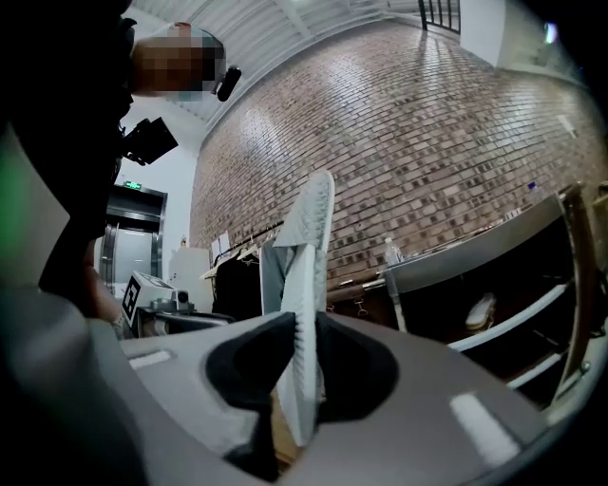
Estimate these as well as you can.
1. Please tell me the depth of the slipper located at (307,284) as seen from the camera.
Seen from the camera, the slipper located at (307,284) lies at a depth of 0.106 m.
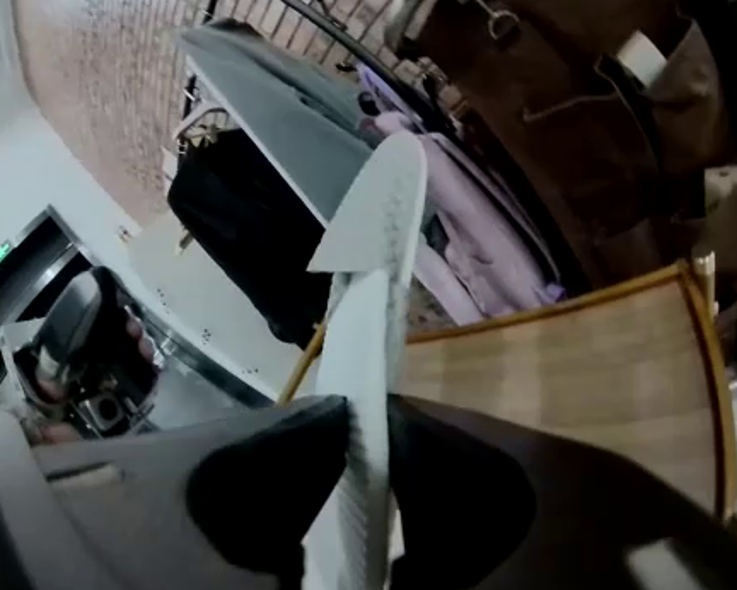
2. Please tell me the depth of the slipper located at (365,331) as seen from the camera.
Seen from the camera, the slipper located at (365,331) lies at a depth of 0.111 m.
